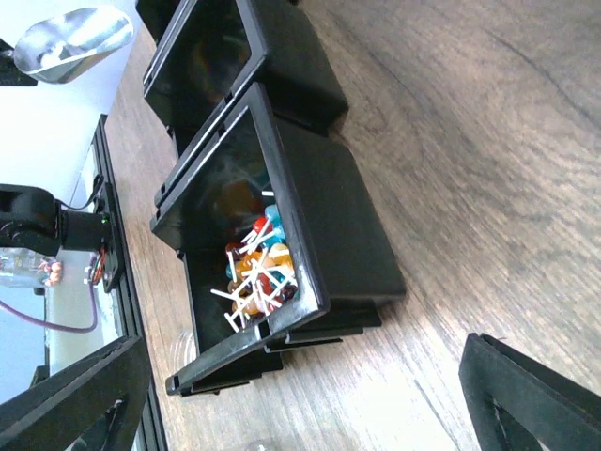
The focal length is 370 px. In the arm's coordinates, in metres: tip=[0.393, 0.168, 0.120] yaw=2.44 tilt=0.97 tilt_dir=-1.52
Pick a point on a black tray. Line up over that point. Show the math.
Black tray: pixel (285, 52)
Where the gripper would land: (468, 334)
Error right in the image: about -0.065 m
Error up in the image: about 0.152 m
Image right, in the arm's axes = (cos(yaw), sin(yaw)) = (cos(2.44), sin(2.44)) = (-0.764, 0.645)
Image up, in the arm's axes = (-sin(yaw), cos(yaw)) = (-0.645, -0.764)
Move = error right * image right + error up * image up = -0.065 * (-0.764, 0.645) + 0.152 * (-0.645, -0.764) = (-0.048, -0.158) m
New position = tip + move = (0.393, 0.168) + (-0.048, -0.158) = (0.345, 0.010) m
Length of the move = sqrt((-0.048)^2 + (-0.158)^2) = 0.165 m
Lined up before the move (within 0.02 m)? 0.165 >= 0.02, so no
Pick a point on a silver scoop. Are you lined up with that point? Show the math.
Silver scoop: pixel (66, 44)
Where the gripper would land: (468, 334)
Error right in the image: about -0.311 m
Error up in the image: about 0.258 m
Image right, in the arm's axes = (cos(yaw), sin(yaw)) = (cos(2.44), sin(2.44)) = (-0.764, 0.645)
Image up, in the arm's axes = (-sin(yaw), cos(yaw)) = (-0.645, -0.764)
Move = error right * image right + error up * image up = -0.311 * (-0.764, 0.645) + 0.258 * (-0.645, -0.764) = (0.071, -0.398) m
New position = tip + move = (0.393, 0.168) + (0.071, -0.398) = (0.464, -0.230) m
Length of the move = sqrt(0.071^2 + (-0.398)^2) = 0.404 m
Lined up (within 0.02 m)? 0.404 >= 0.02, so no
